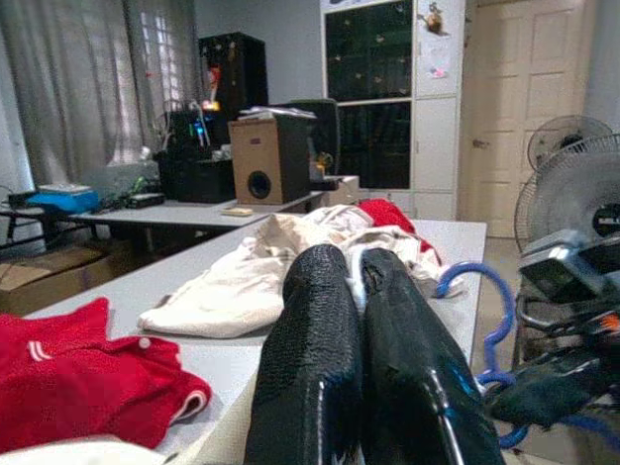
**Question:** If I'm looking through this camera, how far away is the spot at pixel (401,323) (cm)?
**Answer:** 6.6 centimeters

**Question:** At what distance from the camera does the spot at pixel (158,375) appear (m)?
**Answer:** 0.423 meters

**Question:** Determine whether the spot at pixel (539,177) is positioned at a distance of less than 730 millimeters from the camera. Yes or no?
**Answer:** no

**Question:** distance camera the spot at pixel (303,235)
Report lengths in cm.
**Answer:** 70.2 centimeters

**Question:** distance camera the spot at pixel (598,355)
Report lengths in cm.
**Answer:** 23.4 centimeters

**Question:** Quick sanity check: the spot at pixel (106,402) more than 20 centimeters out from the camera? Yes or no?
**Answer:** yes

